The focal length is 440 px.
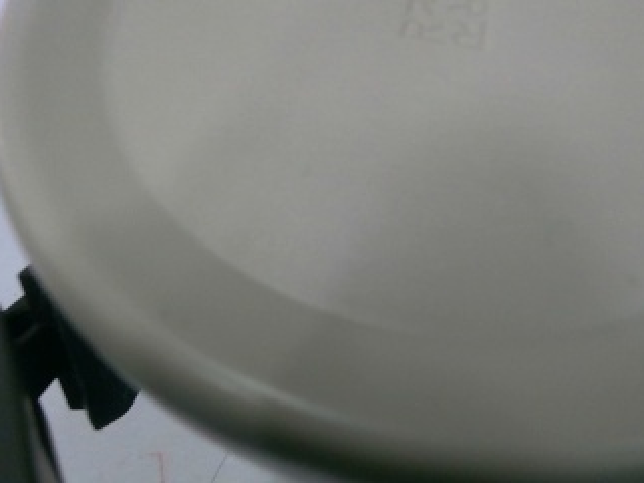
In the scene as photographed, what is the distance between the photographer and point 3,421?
55 mm

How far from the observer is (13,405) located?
2.27 inches

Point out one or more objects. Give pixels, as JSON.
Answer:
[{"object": "round white plastic lid", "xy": [415, 232]}]

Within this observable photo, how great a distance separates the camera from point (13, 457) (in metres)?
0.05

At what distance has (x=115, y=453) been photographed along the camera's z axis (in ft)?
0.59

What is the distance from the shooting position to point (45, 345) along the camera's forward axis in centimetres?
7.7

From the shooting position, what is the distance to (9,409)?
57 mm
